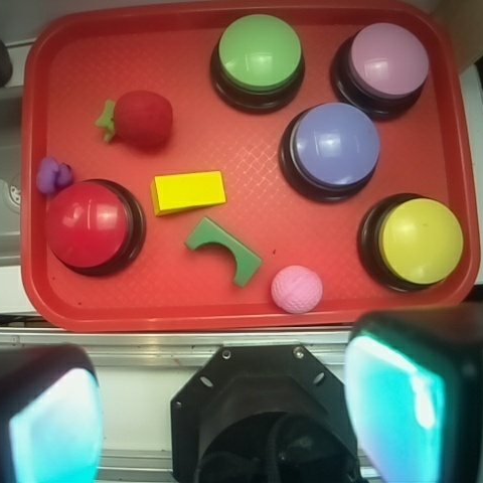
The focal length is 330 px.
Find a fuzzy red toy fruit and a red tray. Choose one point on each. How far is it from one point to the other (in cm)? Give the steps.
Fuzzy red toy fruit: pixel (143, 120), depth ≈ 28.1 cm
Red tray: pixel (43, 82), depth ≈ 30.7 cm
Offset in the image plane ≈ 11.7 cm
Depth offset = 30.7 − 28.1 = 2.6 cm
Straight-line distance = √(offset in the image plane² + depth offset²) = √(11.7² + 2.6²) = 12.0 cm
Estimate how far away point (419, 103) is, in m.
0.32
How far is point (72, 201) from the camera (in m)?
0.28
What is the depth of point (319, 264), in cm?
30.5
